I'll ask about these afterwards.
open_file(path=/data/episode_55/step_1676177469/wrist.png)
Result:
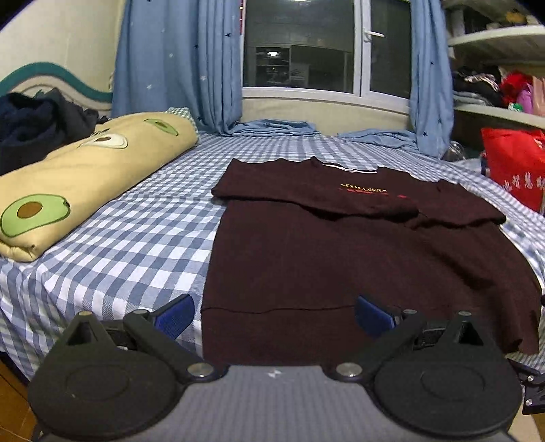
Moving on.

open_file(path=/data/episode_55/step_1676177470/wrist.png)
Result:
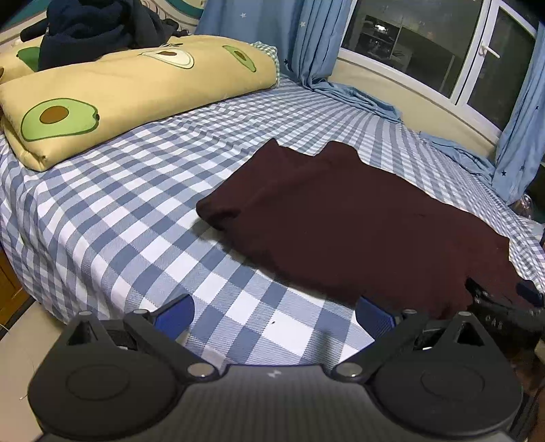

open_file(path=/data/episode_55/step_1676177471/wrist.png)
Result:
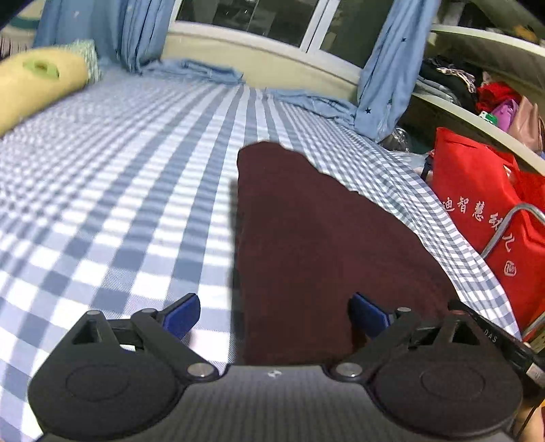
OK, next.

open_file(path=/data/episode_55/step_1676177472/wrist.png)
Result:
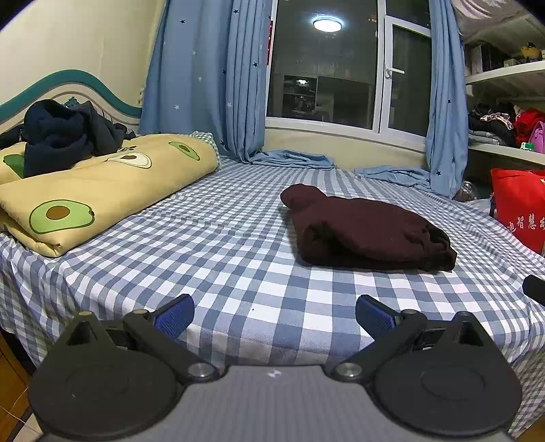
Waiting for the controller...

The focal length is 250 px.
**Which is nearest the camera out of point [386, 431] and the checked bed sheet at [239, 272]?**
point [386, 431]

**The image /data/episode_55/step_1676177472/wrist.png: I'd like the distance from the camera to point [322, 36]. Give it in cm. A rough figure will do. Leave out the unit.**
137

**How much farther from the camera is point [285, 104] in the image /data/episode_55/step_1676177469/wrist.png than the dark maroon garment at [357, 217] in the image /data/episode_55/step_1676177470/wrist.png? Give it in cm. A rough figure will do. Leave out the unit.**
115

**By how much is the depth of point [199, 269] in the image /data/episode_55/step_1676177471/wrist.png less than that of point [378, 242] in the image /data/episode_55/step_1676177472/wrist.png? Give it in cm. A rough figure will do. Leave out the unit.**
13

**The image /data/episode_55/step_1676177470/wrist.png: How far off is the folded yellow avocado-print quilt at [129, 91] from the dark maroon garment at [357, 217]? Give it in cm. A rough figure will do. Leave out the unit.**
41

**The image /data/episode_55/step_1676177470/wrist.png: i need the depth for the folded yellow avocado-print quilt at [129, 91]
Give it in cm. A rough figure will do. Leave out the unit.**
32

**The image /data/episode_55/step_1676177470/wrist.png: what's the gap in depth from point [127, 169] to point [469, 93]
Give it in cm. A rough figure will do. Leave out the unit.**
73

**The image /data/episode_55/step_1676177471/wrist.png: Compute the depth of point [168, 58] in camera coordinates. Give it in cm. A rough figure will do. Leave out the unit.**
100

